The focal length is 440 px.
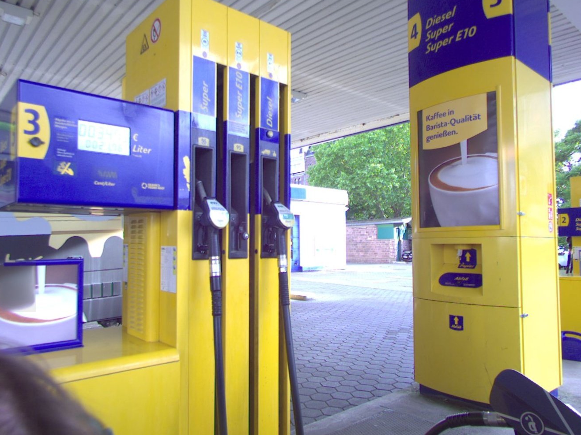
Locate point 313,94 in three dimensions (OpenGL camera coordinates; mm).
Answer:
(92, 488, -1826)

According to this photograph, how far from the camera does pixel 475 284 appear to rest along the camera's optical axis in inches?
693

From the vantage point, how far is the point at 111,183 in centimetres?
123

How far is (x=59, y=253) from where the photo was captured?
4.78 m

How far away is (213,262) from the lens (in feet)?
65.0

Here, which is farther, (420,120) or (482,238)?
(420,120)

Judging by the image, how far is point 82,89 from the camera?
120 centimetres

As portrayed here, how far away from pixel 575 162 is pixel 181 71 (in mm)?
27911

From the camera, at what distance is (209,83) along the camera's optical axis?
1.73 metres

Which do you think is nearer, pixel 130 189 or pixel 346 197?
pixel 130 189

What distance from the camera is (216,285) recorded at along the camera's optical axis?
1498cm

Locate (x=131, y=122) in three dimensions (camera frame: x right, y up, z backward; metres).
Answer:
(-0.51, 0.29, -1.37)

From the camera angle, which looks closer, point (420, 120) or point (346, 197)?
point (420, 120)

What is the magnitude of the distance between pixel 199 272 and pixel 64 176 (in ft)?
65.2

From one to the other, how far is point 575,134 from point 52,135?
2782 cm

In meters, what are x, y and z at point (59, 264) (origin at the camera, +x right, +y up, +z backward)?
(-2.60, -0.51, -4.76)

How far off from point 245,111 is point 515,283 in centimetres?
1896

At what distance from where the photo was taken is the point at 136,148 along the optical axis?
131 centimetres

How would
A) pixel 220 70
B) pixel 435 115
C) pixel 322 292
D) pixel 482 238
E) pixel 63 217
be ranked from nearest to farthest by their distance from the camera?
pixel 220 70
pixel 482 238
pixel 435 115
pixel 63 217
pixel 322 292

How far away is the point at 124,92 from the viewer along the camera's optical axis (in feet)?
4.26

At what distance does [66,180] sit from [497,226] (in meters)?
3.13

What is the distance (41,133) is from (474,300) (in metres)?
12.7

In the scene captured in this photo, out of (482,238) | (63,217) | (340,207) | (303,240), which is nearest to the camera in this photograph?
(482,238)
